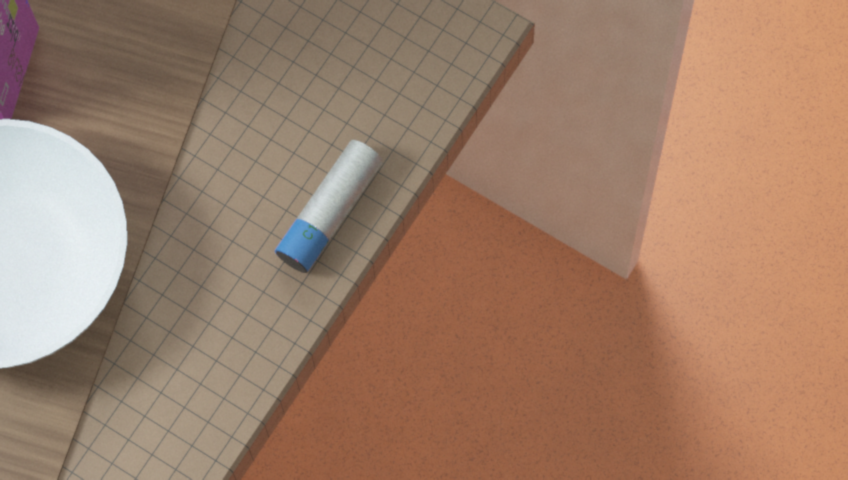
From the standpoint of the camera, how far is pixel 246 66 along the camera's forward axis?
110.3 centimetres

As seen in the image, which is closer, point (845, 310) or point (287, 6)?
point (287, 6)

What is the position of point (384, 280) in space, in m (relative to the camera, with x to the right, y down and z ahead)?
(-0.034, 0.034, 1.949)

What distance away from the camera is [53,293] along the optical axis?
3.479 feet

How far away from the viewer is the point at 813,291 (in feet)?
6.358

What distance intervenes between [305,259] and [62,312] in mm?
115

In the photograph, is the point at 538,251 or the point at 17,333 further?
the point at 538,251

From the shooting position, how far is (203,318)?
1.062m

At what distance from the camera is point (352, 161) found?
3.498ft

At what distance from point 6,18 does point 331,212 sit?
0.570ft

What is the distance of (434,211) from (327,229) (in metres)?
0.911

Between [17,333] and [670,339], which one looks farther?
[670,339]

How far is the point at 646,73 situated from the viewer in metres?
1.548

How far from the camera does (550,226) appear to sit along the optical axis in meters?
1.939

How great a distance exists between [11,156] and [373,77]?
17.6 cm

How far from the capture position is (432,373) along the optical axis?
1921mm

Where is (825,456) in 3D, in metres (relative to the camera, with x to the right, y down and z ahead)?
(0.332, 0.179, 1.891)
